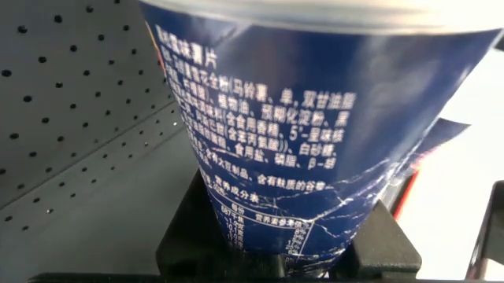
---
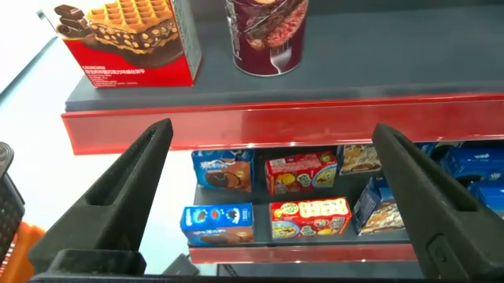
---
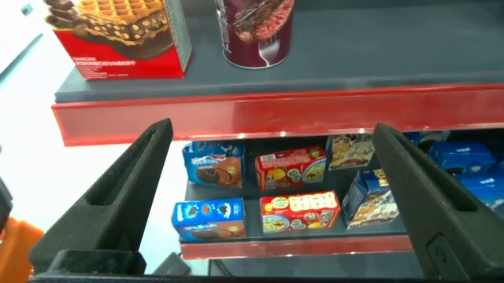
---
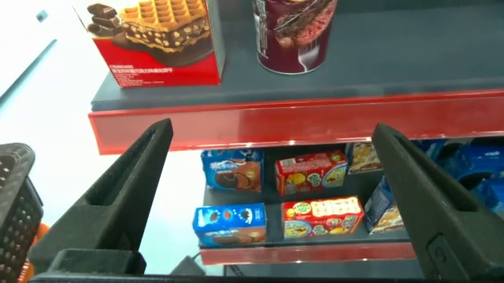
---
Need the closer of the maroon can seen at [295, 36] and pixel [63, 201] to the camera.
the maroon can seen at [295, 36]
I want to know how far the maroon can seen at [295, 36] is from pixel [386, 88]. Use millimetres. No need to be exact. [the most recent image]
around 89 mm
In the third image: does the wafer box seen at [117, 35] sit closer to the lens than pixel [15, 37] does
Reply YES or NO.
YES
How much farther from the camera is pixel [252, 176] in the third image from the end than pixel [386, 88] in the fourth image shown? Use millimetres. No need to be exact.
394 mm
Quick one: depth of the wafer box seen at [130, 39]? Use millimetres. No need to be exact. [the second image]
around 202 mm
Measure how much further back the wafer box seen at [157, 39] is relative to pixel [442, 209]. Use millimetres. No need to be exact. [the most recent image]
around 124 mm
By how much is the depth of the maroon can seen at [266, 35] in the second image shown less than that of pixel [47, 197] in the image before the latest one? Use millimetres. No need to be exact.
1052 mm
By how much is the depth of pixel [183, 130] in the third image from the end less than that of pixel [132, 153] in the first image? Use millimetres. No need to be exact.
95 mm
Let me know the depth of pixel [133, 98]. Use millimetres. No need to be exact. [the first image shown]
around 284 mm
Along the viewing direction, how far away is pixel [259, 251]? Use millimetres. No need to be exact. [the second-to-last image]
around 563 mm
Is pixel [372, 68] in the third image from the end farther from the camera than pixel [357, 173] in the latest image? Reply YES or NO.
NO
